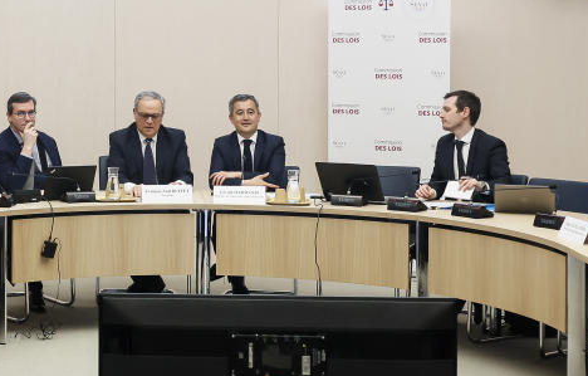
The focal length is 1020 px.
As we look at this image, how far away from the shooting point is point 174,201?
5896mm

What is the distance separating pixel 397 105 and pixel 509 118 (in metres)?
0.98

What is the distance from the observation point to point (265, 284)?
292 inches

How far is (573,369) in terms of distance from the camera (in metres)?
4.35

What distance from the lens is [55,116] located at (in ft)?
26.2

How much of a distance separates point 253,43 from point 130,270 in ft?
8.44

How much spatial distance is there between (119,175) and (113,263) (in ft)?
3.30

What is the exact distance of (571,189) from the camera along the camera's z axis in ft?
19.2

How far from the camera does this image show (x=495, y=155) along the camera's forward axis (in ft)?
20.2

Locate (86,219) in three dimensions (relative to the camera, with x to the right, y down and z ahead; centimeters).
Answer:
(-119, 18, 588)

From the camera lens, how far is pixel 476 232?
514cm

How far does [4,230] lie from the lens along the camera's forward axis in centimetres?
562

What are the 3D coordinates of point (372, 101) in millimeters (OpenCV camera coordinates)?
(582, -642, 7531)

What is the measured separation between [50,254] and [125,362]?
9.72 ft

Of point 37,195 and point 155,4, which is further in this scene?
point 155,4

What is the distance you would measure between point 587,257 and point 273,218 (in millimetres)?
2300

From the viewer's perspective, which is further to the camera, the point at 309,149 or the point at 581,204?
the point at 309,149

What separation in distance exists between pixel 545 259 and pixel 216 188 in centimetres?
233

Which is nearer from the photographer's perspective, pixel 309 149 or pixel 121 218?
pixel 121 218

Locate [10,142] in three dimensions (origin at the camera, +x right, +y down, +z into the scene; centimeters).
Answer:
(-177, -28, 649)

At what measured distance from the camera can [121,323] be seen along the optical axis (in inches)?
114
